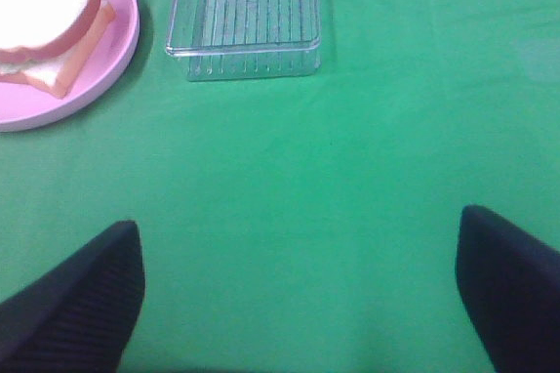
**Question:** Tool tip moves 800 millimetres along its heading. Still short of the plate at (104,60) afterwards?
**Answer:** No.

**Question:** which way to nudge the arm for the plate at (104,60), left or right
Use a full sentence.
**Answer:** Measured against the claw, the plate at (104,60) lies left.

**Question:** In this wrist-cam shot, is the sandwich at (38,22) right of the fingers?
**Answer:** No.

**Question:** The sandwich at (38,22) — how far ahead of the fingertips along the approach axis? Use a full sentence.
**Answer:** The gripper's remaining advance to be level with the sandwich at (38,22) is 334 millimetres.

